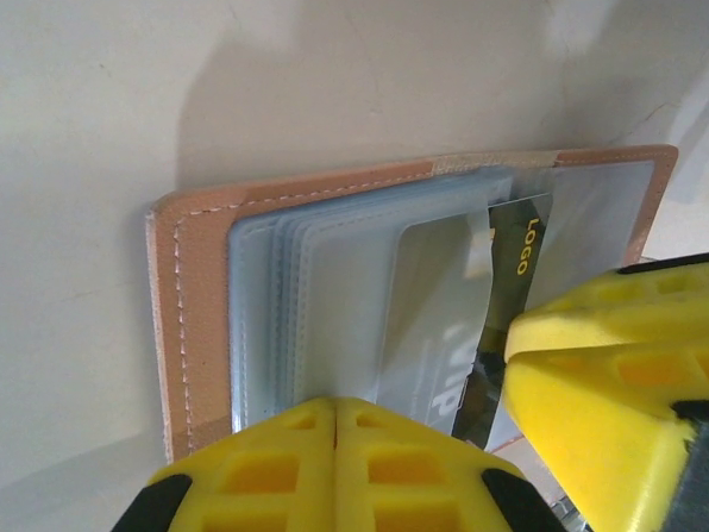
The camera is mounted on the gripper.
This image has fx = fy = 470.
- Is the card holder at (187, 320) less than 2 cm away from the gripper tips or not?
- No.
